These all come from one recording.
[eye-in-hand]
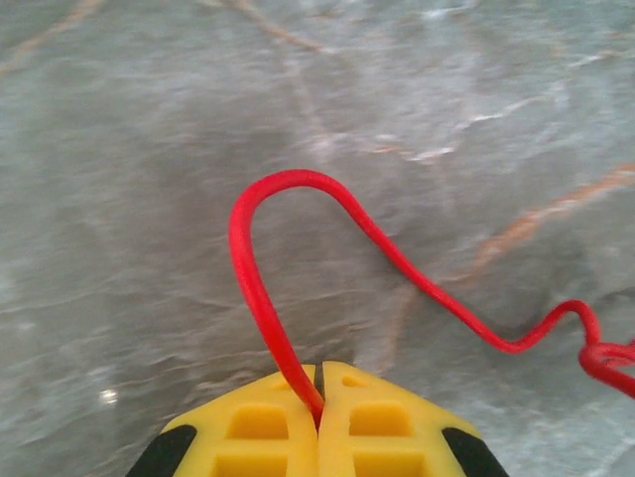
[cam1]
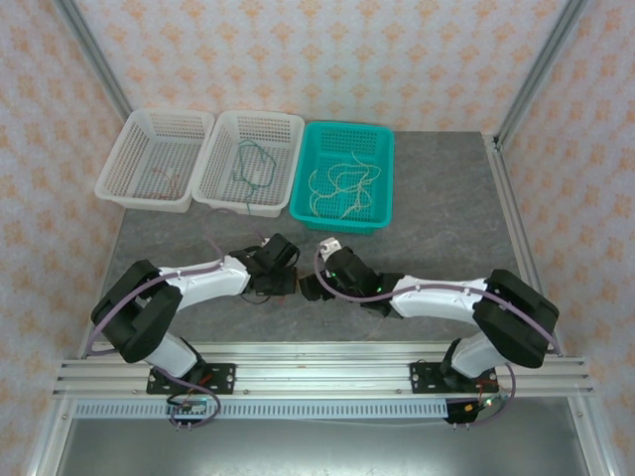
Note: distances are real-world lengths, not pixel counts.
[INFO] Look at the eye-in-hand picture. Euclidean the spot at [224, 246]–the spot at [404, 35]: 2.4 inches
